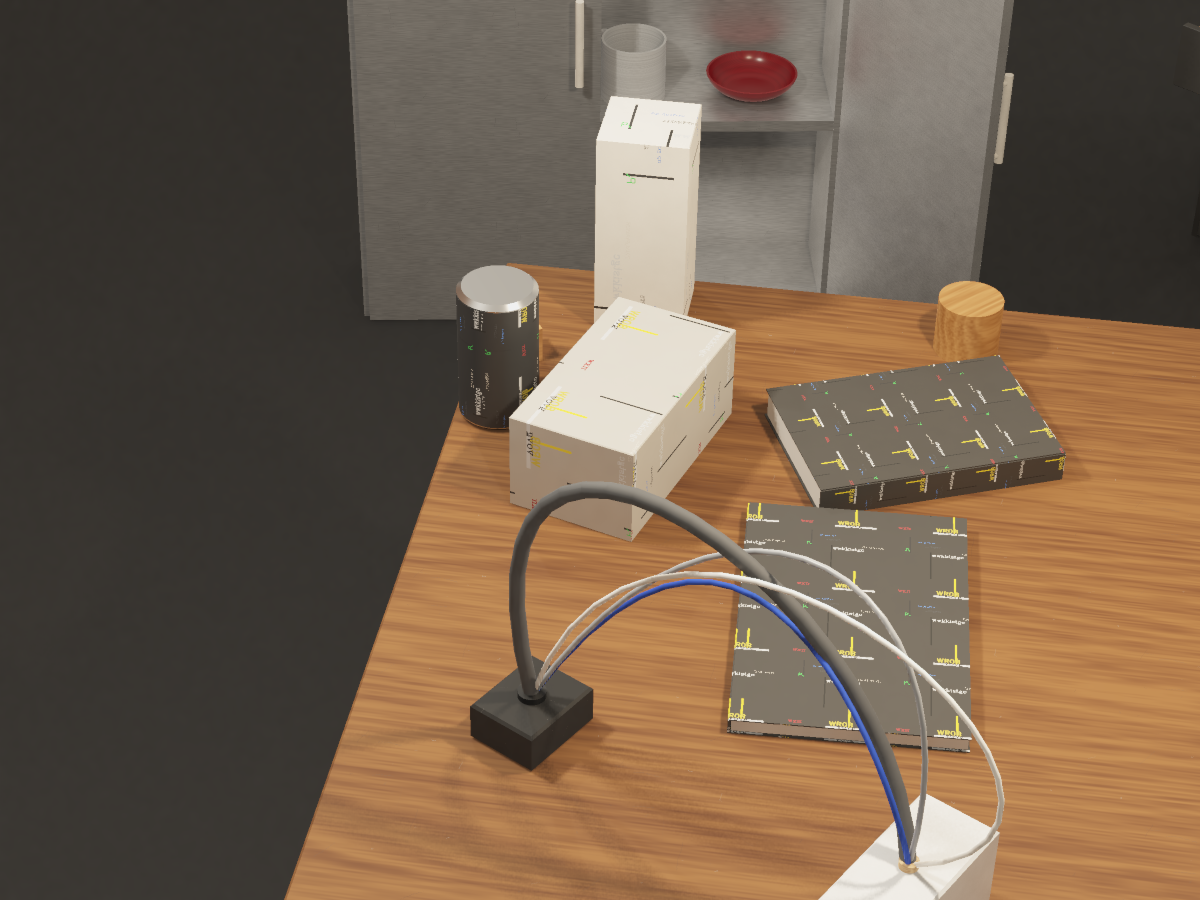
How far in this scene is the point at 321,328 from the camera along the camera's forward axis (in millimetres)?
3420

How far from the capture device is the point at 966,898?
154.3 centimetres

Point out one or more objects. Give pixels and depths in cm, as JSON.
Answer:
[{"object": "book", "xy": [913, 435], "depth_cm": 194.4}]

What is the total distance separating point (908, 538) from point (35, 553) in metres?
1.487

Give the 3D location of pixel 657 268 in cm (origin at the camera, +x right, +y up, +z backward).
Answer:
(4.9, 15.3, -206.3)

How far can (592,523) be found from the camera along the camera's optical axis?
1.881 metres

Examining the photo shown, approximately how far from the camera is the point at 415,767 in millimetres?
1675

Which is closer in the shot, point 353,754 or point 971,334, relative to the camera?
point 353,754

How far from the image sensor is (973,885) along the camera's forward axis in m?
1.544

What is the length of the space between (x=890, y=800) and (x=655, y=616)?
359 mm

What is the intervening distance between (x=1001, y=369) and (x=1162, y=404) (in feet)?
0.454

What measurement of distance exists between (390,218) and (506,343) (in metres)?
1.436

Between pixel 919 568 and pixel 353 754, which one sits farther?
pixel 919 568

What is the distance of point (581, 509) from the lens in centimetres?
187.8

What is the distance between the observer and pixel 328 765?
272.6 cm

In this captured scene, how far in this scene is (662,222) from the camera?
2.036 meters

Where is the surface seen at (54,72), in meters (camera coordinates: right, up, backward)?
(-0.896, 0.620, -4.008)

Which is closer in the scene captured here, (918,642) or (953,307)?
(918,642)
